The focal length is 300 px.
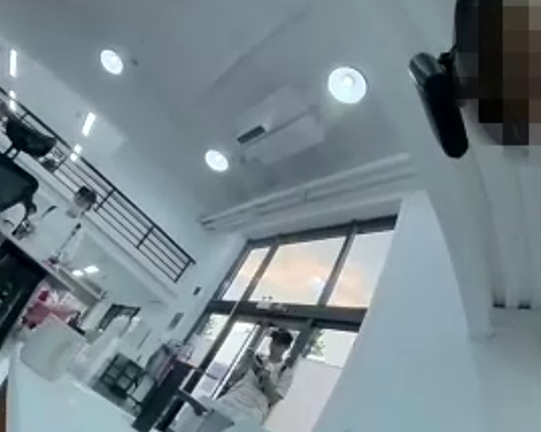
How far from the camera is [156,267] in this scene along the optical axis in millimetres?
6572

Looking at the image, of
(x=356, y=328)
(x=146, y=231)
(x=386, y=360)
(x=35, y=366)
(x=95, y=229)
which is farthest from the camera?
(x=146, y=231)

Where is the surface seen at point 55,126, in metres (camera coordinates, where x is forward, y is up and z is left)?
(6.102, 2.453, 4.765)

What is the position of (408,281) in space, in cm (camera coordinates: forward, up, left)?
(390.5, -71.9, -171.6)

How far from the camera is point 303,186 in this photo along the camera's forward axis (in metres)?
6.437

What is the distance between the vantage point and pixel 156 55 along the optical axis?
578.6 cm

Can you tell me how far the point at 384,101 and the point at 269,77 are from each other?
190.7cm

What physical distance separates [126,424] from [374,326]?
142.69 inches

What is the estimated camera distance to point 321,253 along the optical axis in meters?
5.924

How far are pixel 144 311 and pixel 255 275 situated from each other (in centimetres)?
272.3

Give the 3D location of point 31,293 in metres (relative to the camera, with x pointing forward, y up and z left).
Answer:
(1.607, -0.482, 1.613)

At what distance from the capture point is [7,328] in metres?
1.403

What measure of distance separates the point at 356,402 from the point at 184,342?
391.3cm

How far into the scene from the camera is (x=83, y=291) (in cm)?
529.5

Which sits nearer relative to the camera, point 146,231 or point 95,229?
point 95,229

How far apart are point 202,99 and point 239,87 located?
843mm

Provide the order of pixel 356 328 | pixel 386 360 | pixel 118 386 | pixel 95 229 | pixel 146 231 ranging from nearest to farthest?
pixel 386 360
pixel 356 328
pixel 118 386
pixel 95 229
pixel 146 231

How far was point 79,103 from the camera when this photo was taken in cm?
639.3

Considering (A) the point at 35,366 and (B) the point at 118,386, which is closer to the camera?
(A) the point at 35,366

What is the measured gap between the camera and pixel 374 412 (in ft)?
9.245

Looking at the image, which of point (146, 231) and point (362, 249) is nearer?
point (362, 249)

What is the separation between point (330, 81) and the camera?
5200 mm

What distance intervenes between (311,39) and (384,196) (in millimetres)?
2707
